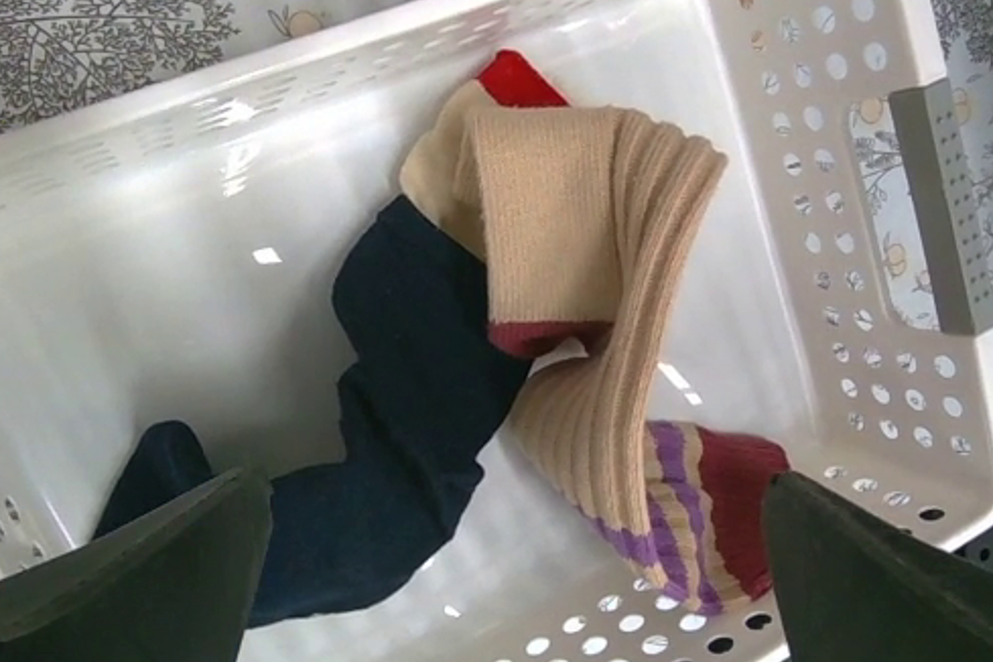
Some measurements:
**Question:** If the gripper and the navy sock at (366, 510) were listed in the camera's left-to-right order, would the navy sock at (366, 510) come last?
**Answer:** No

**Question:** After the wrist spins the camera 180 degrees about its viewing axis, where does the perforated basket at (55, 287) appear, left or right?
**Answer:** Right

